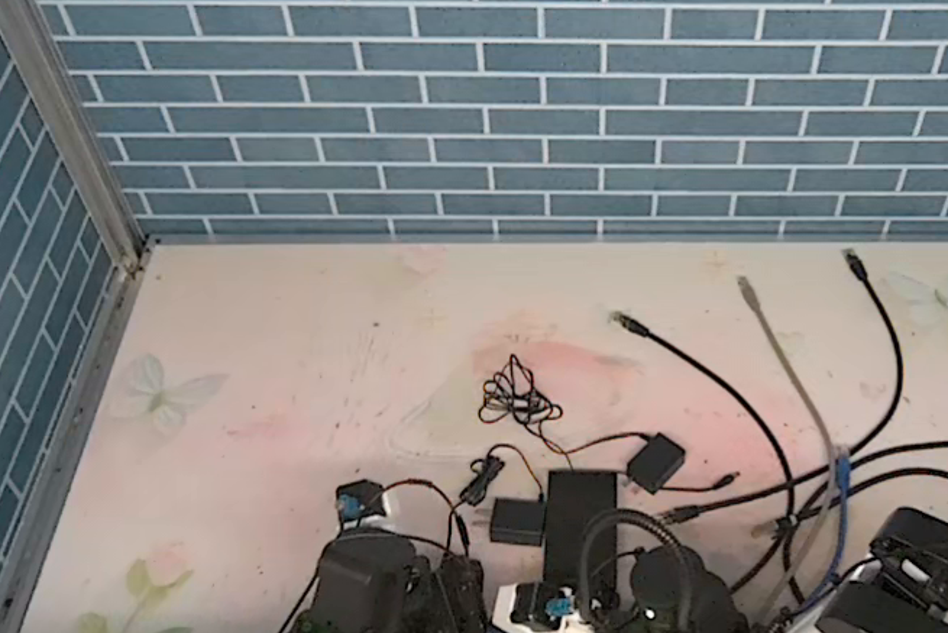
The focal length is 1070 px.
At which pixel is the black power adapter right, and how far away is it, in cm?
(660, 457), 103.6 cm
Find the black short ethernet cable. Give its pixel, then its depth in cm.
(625, 322), 115.9 cm
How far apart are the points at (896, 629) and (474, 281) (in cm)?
73.9
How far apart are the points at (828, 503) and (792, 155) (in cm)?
39.8
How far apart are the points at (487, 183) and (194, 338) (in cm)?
36.3
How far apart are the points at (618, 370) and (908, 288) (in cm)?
35.0
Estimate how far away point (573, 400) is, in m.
1.10
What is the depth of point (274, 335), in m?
1.15
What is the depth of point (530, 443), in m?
1.05
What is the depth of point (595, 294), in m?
1.20
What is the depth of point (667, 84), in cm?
111.0
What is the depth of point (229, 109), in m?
1.14
